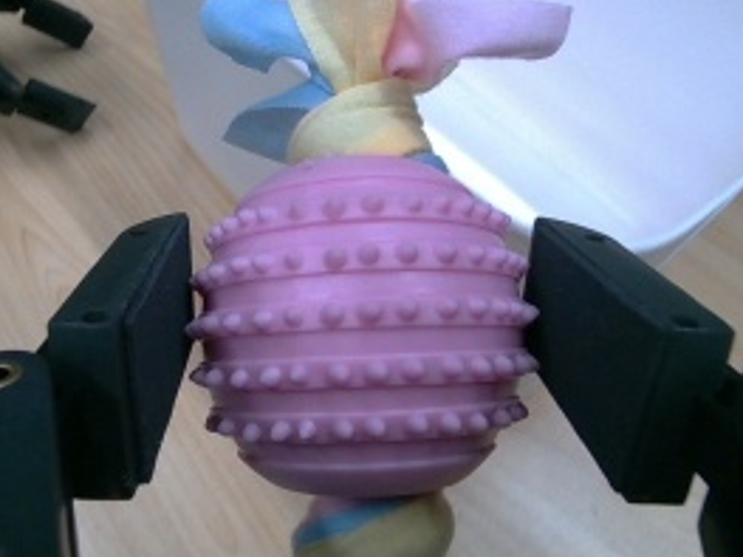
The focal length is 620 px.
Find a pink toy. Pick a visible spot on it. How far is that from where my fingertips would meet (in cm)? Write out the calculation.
Where the fingertips would meet: at (358, 275), depth ≈ 11.2 cm
Pink toy: at (357, 326), depth ≈ 7.5 cm
Forward = object depth − fingertip depth = 7.5 − 11.2 = -3.7 cm
Right of the fingertips ≈ -0.3 cm
Down from the fingertips ≈ 0.4 cm
Distance = √(forward² + right² + down²) = √((-3.7)² + (-0.3)² + 0.4²) = 3.7 cm
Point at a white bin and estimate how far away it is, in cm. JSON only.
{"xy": [617, 134], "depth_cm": 31.4}
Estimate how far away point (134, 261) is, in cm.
8.4
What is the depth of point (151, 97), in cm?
39.0
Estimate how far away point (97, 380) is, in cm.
7.0
